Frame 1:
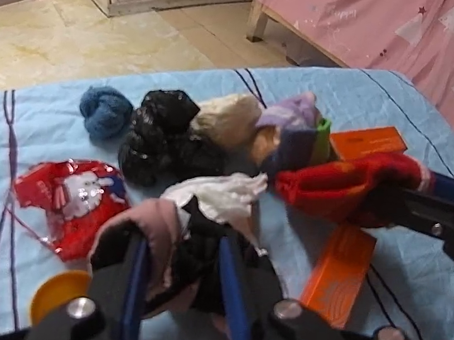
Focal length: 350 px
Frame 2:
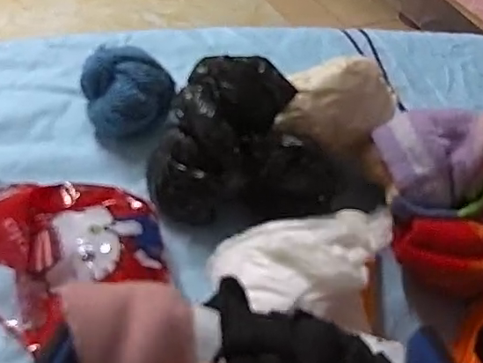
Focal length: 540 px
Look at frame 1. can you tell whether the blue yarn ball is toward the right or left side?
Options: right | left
left
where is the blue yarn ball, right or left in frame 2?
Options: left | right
left
